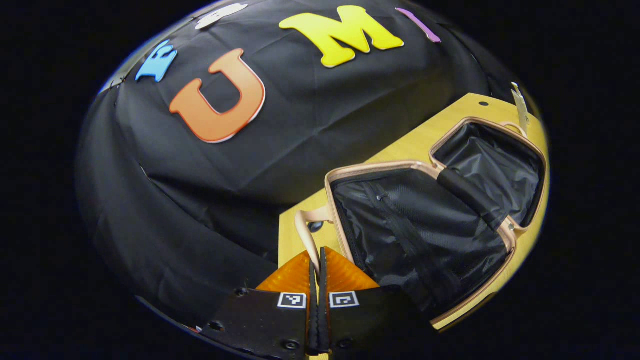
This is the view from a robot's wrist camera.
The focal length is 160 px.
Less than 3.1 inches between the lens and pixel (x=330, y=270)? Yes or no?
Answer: No
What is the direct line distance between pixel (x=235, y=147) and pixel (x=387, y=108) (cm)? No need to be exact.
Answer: 47 centimeters
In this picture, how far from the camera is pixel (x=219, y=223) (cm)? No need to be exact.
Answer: 46 centimeters
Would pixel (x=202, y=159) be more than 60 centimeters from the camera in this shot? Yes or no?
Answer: No
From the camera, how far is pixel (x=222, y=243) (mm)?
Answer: 426 millimeters
